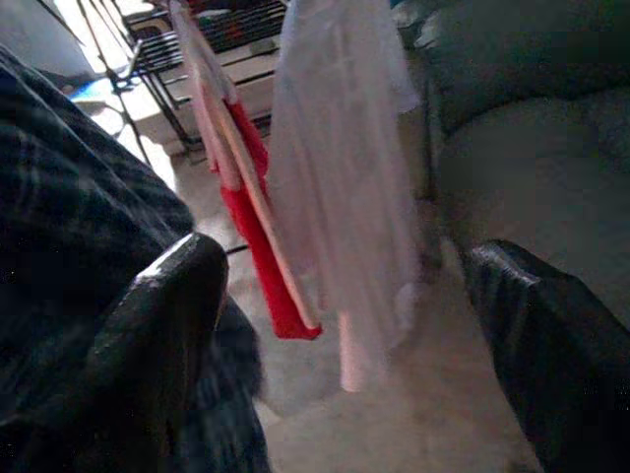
The depth at the surface at 170,300 is 72 mm.
Measured from the camera, the farther of the surface at 305,413 and the surface at 557,393 is the surface at 305,413.
Between the surface at 356,352 and the surface at 305,413, the distance is 231 mm.
As far as I can tell, the surface at 292,396 is 860 mm from the camera.
Between the surface at 408,413 and the surface at 587,385, the one more in the foreground is the surface at 587,385.
The camera sees the surface at 356,352 at a depth of 703 mm.
A string stretched from the surface at 170,300 to the surface at 292,396 would measure 860 mm.
